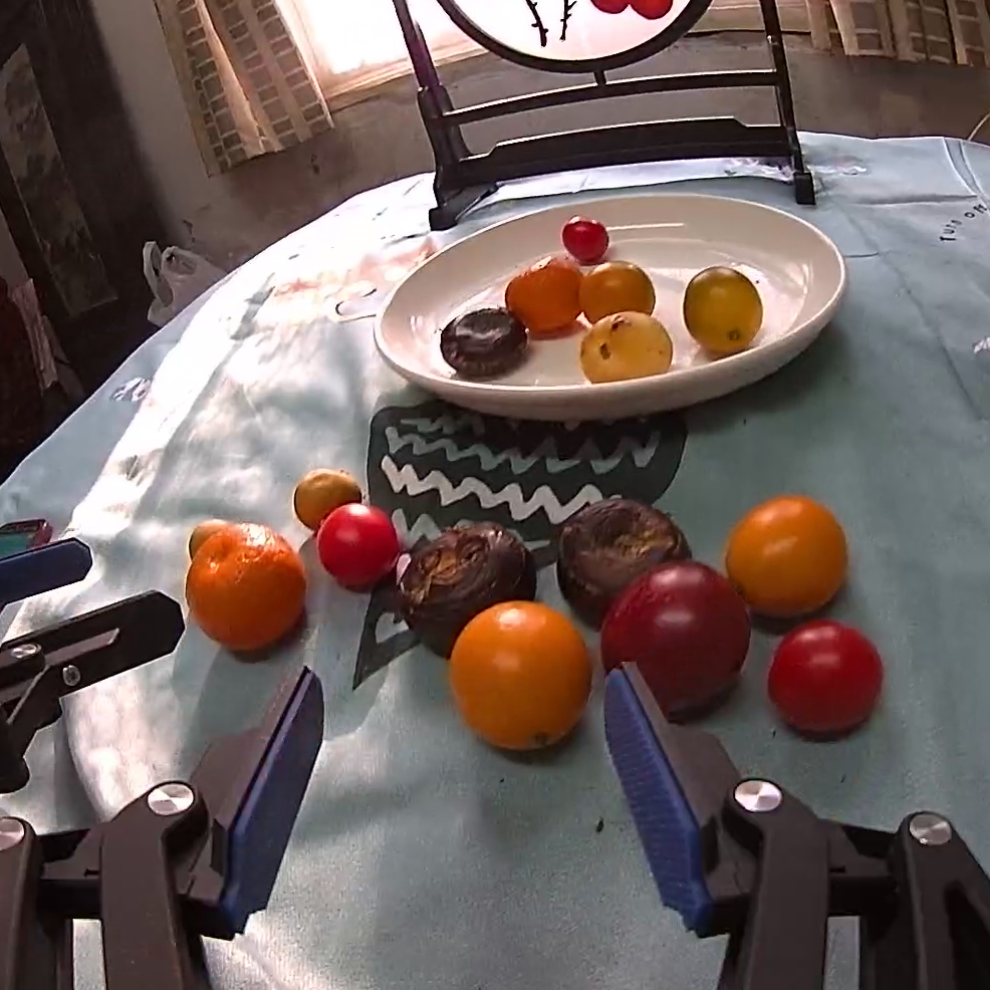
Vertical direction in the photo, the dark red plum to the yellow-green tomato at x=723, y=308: up.
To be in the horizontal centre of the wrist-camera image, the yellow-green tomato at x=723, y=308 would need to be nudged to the left.
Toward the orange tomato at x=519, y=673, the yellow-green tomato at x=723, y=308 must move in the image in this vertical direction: down.
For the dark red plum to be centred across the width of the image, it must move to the left.
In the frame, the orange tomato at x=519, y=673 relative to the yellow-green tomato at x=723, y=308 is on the left.
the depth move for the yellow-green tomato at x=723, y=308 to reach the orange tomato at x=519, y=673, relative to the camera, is closer
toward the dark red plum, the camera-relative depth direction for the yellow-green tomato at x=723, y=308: closer
